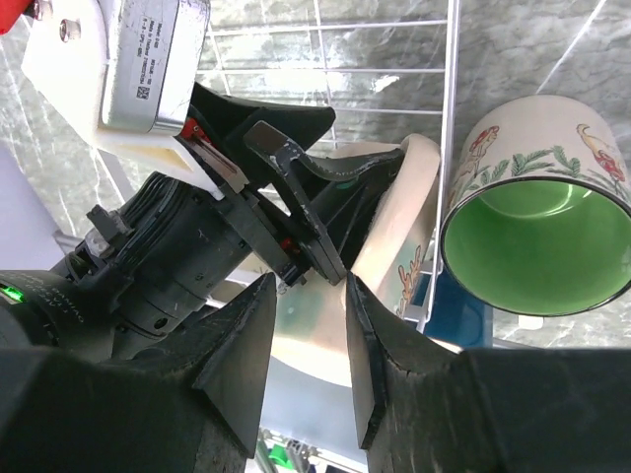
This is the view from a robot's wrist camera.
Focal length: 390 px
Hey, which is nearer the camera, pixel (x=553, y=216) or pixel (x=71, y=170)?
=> pixel (x=553, y=216)
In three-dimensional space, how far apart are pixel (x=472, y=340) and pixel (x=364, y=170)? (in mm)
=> 192 mm
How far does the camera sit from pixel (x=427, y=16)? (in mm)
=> 258 mm
